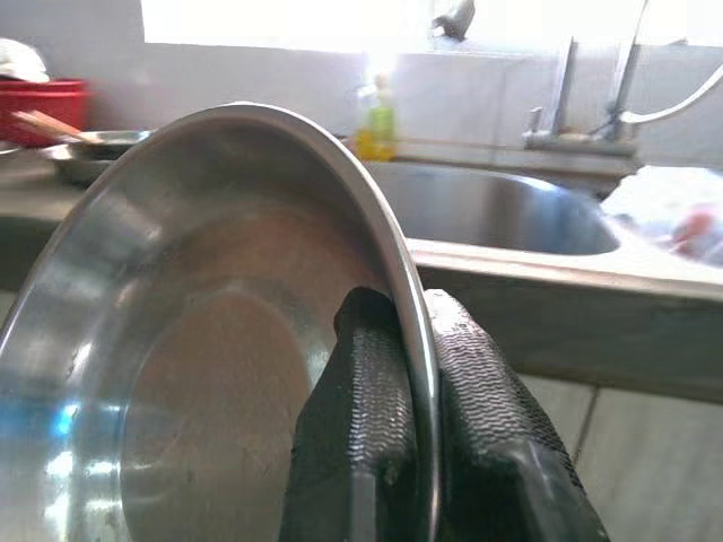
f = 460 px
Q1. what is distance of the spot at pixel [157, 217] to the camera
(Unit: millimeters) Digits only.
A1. 161

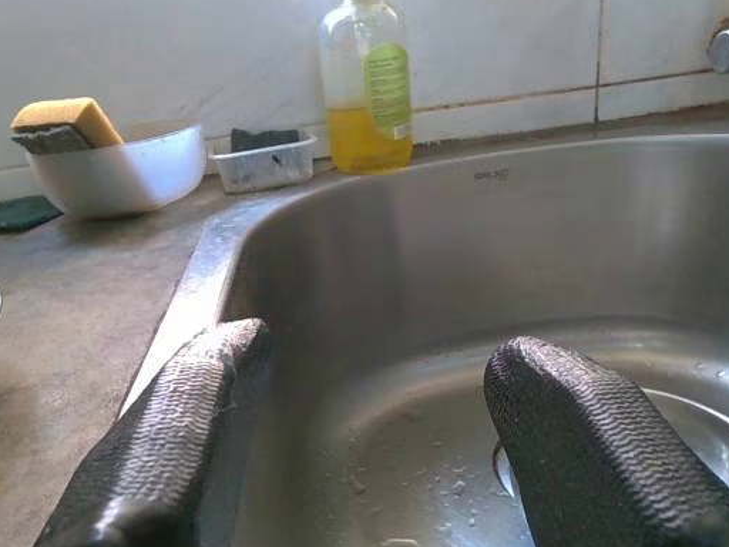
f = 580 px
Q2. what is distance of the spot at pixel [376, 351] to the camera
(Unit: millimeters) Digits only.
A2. 510

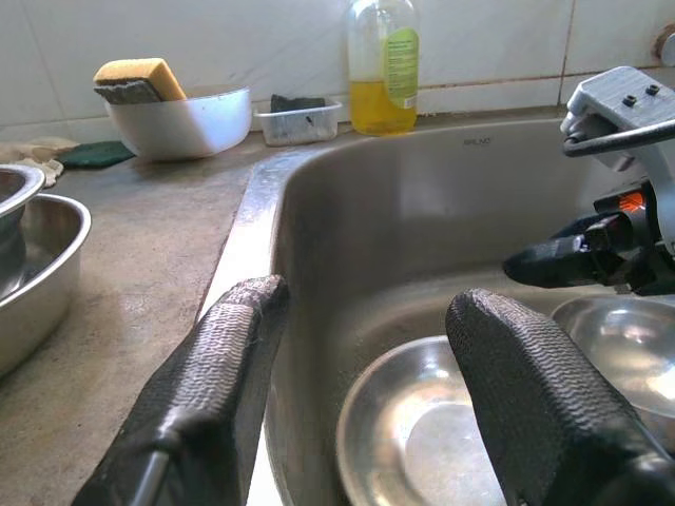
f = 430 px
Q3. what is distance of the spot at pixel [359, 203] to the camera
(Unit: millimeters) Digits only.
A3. 438

